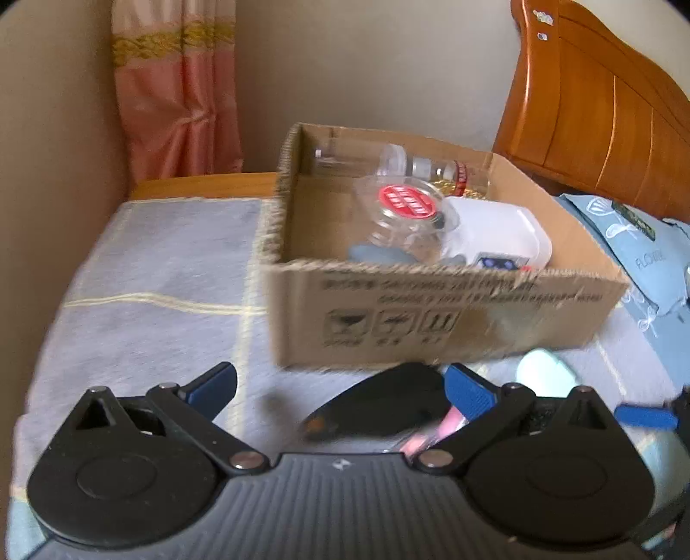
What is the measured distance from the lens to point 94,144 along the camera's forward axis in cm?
40.1

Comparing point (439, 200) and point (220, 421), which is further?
point (439, 200)

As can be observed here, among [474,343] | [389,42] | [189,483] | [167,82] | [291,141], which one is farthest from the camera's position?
[389,42]

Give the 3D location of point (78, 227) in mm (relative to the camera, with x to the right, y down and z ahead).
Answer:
(-452, -107, 407)

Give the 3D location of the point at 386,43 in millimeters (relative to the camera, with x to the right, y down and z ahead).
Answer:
(116, -633, 645)

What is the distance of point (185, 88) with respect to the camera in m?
0.434

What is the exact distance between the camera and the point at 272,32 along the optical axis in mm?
604

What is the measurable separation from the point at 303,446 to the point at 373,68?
860 millimetres

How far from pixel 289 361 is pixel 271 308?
43 mm

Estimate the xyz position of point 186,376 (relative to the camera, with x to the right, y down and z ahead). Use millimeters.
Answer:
(-88, 50, 164)

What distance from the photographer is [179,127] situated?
480mm

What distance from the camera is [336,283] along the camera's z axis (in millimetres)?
135

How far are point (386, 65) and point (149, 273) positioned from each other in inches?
31.14

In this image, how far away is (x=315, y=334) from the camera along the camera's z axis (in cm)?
15.7

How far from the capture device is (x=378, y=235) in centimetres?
21.0

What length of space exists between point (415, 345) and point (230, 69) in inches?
25.66

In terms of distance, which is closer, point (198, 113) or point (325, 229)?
point (325, 229)

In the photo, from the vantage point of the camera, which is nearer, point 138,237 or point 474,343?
point 474,343

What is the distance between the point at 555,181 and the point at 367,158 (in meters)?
0.685

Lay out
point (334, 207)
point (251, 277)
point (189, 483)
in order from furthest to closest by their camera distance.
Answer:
1. point (334, 207)
2. point (251, 277)
3. point (189, 483)

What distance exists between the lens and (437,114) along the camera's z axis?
78.8 cm

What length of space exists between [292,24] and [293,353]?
823mm

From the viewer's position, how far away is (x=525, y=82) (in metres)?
0.572
